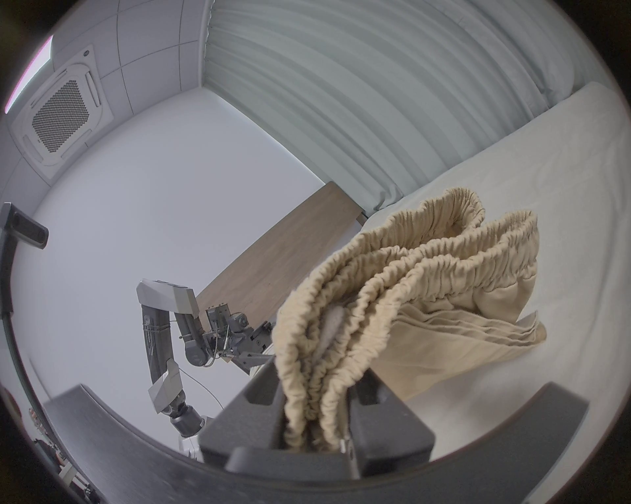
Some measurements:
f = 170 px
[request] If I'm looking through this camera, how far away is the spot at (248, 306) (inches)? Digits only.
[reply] 36.5
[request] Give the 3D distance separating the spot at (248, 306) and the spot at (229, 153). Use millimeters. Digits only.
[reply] 1232
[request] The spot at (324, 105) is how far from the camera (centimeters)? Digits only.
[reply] 96.0
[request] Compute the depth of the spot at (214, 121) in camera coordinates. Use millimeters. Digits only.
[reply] 1235
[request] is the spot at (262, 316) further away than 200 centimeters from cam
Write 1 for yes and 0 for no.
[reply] 0
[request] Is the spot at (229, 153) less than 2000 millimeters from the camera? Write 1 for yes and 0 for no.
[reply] 1
